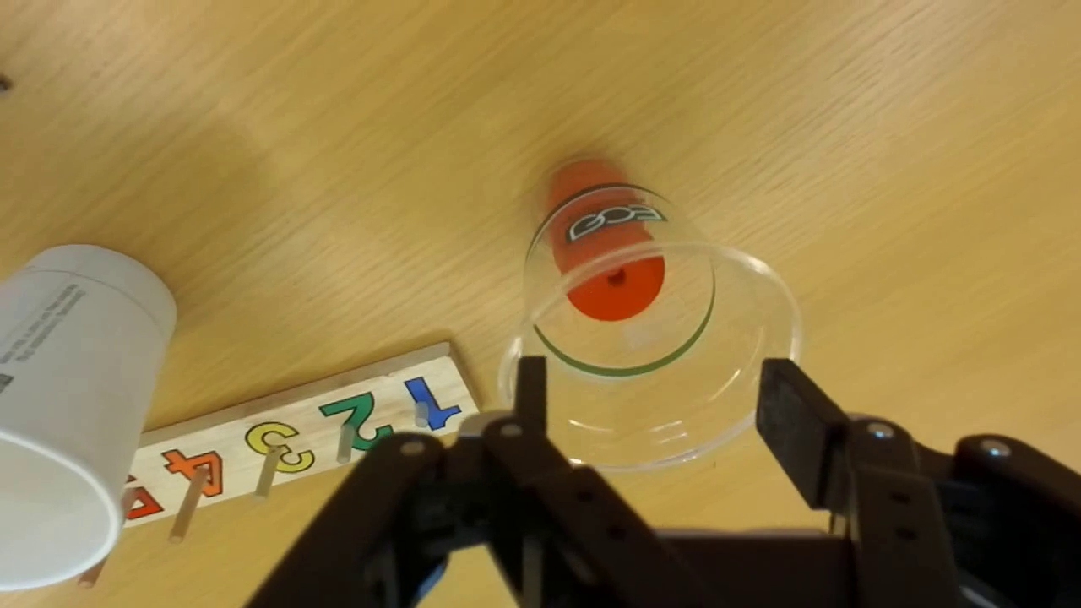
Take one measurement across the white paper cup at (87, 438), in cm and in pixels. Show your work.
Real span: about 12.3 cm
Opposite edges: (87, 246), (87, 568)
Apparent span = 568 - 246 = 322 px
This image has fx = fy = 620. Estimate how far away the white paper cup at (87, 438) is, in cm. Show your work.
Distance = focal length * real span / apparent span = 620 * 12.3 / 322 = 23.7 cm
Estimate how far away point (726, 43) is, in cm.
24.3
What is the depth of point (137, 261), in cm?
26.3
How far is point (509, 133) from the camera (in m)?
0.252
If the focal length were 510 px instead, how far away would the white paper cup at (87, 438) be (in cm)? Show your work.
Distance = focal length * real span / apparent span = 510 * 12.3 / 322 = 19.5 cm
